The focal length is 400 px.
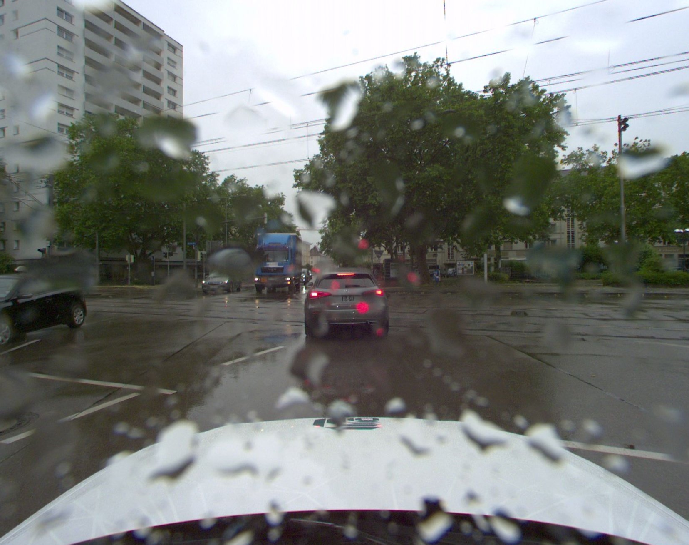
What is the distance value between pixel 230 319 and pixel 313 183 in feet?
71.5

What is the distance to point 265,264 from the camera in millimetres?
24821

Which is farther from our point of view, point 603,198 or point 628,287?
point 603,198

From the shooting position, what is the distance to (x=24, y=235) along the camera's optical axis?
187 feet

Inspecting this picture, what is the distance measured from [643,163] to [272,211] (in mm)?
59188

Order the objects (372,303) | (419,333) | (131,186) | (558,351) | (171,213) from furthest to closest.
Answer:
(171,213) > (131,186) > (419,333) > (372,303) > (558,351)

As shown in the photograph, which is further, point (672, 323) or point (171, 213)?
point (171, 213)

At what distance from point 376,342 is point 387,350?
0.27m

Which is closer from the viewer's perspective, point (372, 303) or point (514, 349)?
point (514, 349)

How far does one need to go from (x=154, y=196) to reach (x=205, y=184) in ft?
28.7

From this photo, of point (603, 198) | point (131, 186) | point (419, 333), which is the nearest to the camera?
point (419, 333)

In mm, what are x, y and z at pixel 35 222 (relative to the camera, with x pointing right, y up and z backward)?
(-39472, 6290, -50993)

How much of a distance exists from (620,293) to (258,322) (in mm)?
21238

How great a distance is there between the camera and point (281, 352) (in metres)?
7.80

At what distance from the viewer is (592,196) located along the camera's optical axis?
171ft

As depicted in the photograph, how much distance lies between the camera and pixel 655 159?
4998 centimetres

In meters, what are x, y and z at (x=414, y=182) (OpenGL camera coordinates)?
(5.09, 6.50, -29.48)

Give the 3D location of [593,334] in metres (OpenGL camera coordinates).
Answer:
(5.01, -1.23, -8.20)

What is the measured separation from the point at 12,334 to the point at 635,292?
1070 inches

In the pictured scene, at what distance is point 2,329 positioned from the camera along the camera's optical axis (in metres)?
8.09

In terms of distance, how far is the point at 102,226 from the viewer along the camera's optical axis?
45134 mm

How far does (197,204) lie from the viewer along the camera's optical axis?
186 feet

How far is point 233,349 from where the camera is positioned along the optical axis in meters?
7.37
